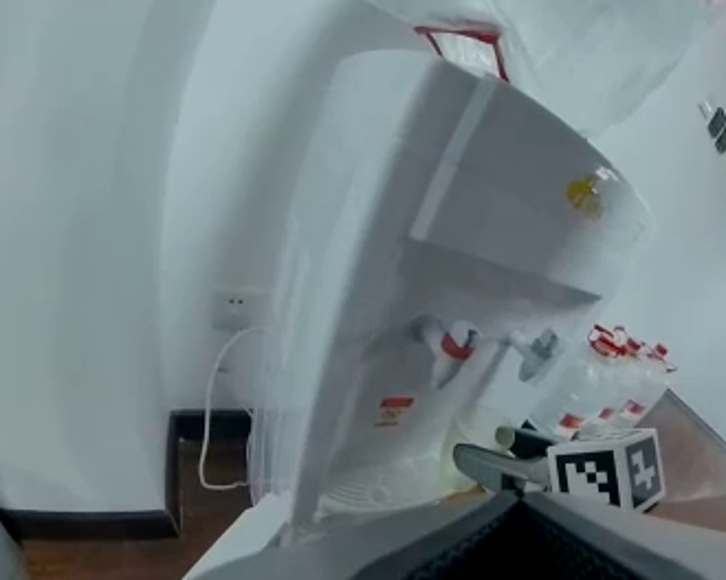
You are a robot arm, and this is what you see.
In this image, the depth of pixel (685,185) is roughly 75.9 centimeters.
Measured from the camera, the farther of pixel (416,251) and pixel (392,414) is pixel (392,414).
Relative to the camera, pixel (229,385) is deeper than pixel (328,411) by 44.6 centimeters.
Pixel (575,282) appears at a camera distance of 26.9 centimeters.
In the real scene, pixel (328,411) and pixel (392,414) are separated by 8.3 centimeters, point to point.
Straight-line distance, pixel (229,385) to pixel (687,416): 239.0 centimeters.
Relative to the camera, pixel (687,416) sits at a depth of 128.9 centimeters.
